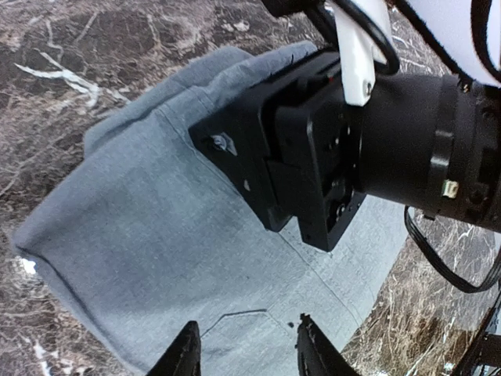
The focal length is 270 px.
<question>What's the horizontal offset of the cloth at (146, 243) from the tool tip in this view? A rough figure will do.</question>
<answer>left 2 inches</answer>
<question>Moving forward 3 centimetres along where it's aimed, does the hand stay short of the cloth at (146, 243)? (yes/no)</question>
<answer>yes</answer>
